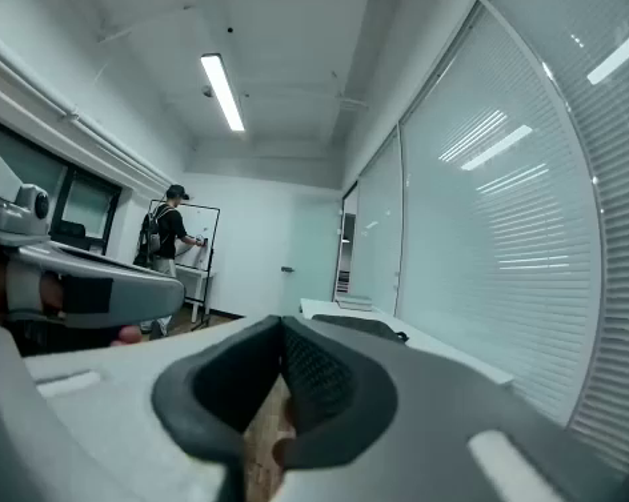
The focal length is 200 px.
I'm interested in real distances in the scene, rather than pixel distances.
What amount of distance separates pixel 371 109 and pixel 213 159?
121.51 inches

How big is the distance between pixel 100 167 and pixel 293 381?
3185mm

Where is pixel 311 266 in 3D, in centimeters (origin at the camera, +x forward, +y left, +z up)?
(352.2, 5.5, -27.9)

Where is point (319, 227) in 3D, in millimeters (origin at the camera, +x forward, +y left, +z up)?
(3590, -88, 423)

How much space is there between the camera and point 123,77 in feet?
4.198

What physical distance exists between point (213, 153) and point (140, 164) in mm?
1677

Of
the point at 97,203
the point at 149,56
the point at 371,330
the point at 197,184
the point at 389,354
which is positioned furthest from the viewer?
the point at 197,184

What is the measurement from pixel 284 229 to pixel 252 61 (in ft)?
8.733

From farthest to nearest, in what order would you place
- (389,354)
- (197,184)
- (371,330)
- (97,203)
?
1. (197,184)
2. (97,203)
3. (371,330)
4. (389,354)

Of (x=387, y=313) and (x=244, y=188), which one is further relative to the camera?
(x=244, y=188)

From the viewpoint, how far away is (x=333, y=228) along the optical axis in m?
3.622

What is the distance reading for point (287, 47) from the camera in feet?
5.333

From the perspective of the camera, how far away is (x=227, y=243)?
3.378 metres

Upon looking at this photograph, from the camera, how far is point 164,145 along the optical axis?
2597 mm

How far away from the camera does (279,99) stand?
2.535 meters

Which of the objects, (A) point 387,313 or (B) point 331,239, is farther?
(B) point 331,239

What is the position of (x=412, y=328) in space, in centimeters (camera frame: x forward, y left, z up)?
(110.3, -55.4, -44.2)

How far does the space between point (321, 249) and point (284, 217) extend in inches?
34.36

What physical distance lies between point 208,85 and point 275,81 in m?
0.951

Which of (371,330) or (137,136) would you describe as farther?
(137,136)

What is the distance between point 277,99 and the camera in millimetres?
2535

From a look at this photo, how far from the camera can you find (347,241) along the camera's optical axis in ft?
11.722

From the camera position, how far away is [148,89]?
1.784 meters
